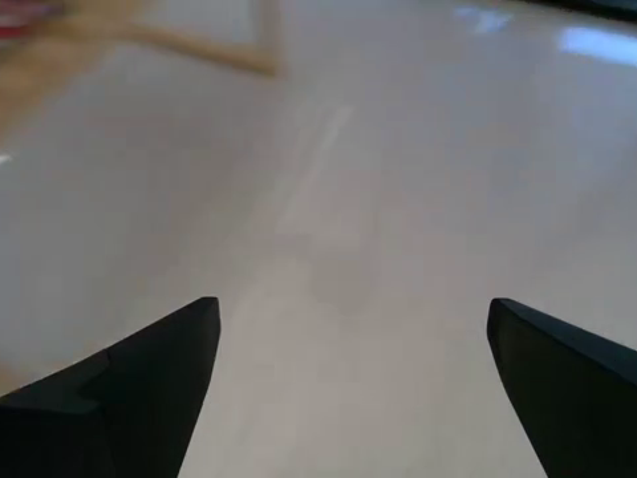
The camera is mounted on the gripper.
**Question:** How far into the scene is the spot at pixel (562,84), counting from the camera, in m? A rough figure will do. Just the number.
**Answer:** 0.47

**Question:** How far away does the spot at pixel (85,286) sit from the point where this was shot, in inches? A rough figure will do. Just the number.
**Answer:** 12

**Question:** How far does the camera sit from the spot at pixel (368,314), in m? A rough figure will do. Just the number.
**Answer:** 0.31

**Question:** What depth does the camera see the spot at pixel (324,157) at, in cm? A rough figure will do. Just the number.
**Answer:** 40

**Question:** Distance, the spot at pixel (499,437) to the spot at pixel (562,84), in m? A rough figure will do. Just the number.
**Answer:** 0.38

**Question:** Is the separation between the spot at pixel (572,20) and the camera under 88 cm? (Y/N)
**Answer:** Y.

